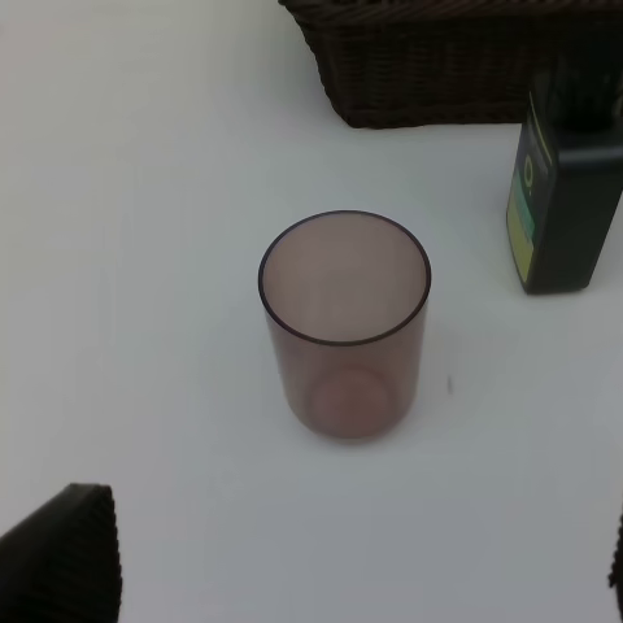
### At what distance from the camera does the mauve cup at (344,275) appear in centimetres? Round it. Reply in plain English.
Its depth is about 36 centimeters.

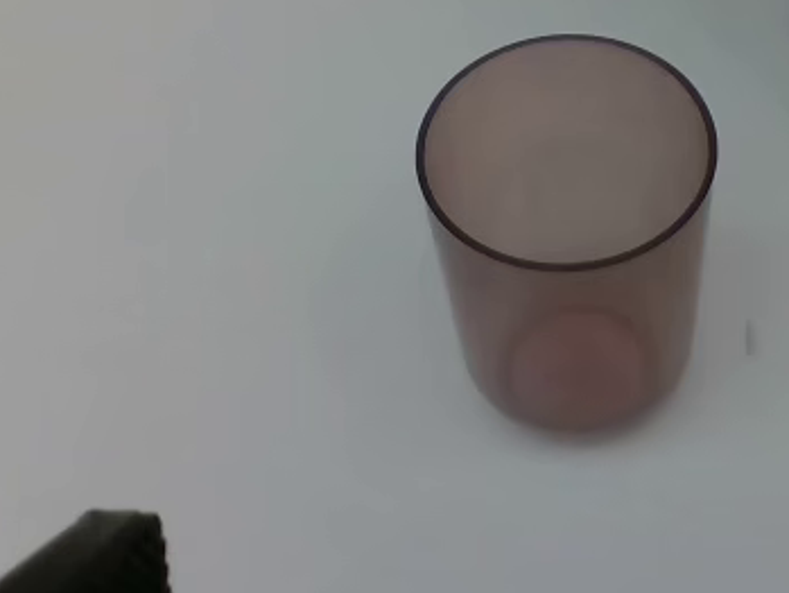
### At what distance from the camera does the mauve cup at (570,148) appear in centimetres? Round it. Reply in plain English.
Its depth is about 36 centimeters.

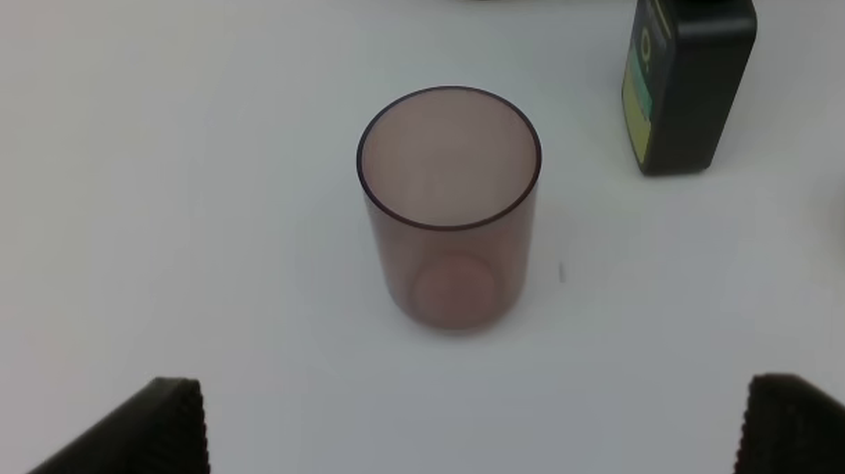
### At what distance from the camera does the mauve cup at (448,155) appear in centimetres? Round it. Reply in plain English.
Its depth is about 36 centimeters.

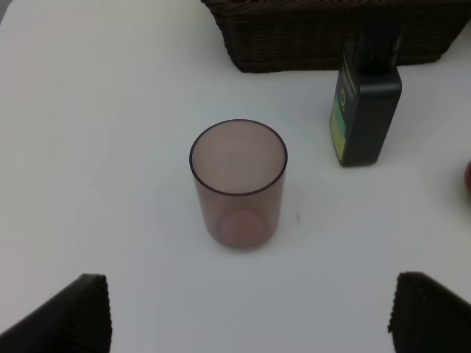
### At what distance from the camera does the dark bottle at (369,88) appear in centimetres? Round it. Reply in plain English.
Its depth is about 36 centimeters.

